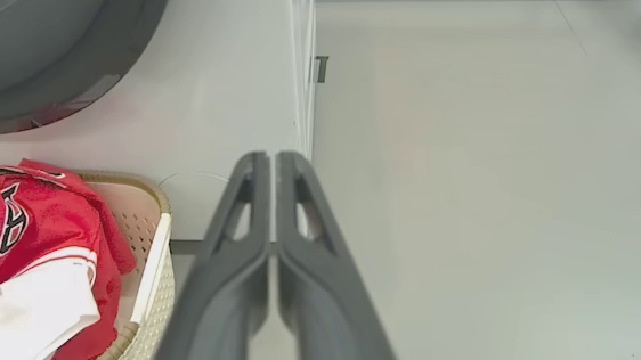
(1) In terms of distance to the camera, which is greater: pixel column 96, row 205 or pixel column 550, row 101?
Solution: pixel column 550, row 101
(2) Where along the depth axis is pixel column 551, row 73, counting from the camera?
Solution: 35.5 in
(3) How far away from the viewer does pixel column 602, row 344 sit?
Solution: 22.6 in
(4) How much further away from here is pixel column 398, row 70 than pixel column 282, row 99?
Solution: 17.0 in
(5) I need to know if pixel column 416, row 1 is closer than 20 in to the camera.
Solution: no
